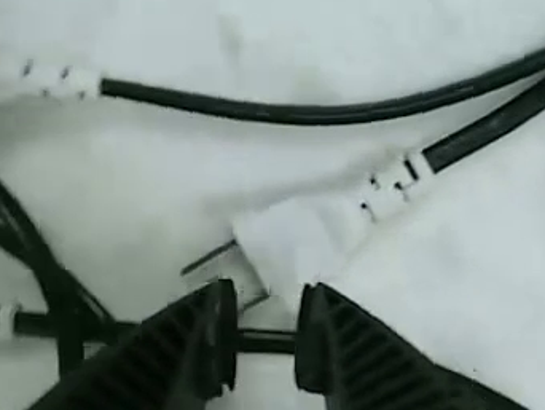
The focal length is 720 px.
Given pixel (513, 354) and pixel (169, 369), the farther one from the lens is pixel (513, 354).
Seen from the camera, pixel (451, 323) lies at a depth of 14.9 centimeters.
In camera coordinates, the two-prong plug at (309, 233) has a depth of 15.0 centimeters.
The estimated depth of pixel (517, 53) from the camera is 13.5 centimeters.
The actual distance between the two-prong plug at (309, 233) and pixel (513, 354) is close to 4.8 centimeters.
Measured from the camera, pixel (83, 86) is 15.1 centimeters away.
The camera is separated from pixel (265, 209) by 15.0 centimeters.
